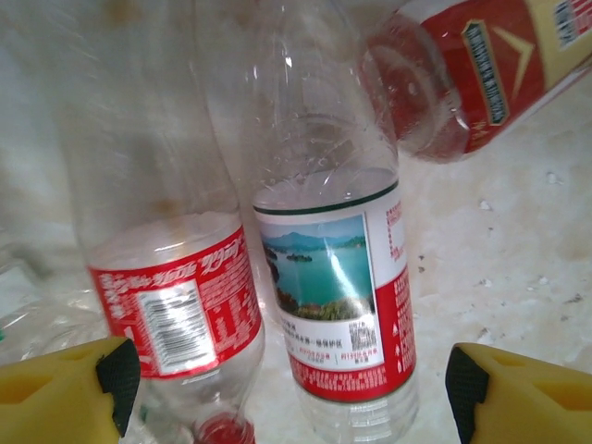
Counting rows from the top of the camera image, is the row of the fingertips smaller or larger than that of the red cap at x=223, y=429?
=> smaller
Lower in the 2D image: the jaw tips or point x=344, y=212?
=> the jaw tips
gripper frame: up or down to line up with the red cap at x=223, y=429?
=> down
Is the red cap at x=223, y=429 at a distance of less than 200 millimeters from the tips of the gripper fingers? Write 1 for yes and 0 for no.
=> 1
